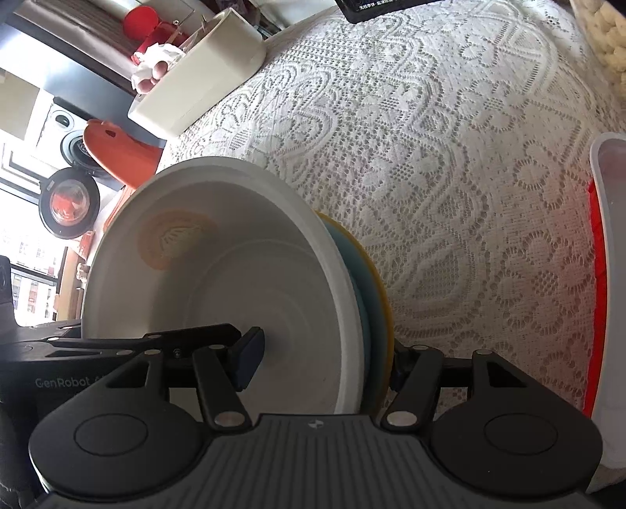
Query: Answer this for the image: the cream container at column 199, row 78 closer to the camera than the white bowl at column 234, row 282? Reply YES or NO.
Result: NO.
